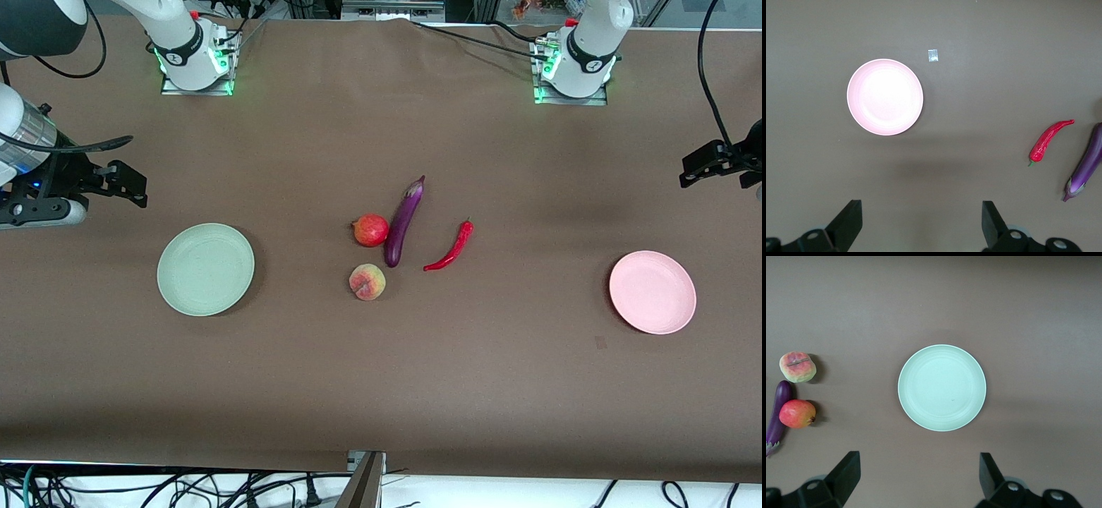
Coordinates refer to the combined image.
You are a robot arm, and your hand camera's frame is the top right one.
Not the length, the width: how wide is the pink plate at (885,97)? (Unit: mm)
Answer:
198 mm
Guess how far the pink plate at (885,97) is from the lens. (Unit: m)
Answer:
0.544 m
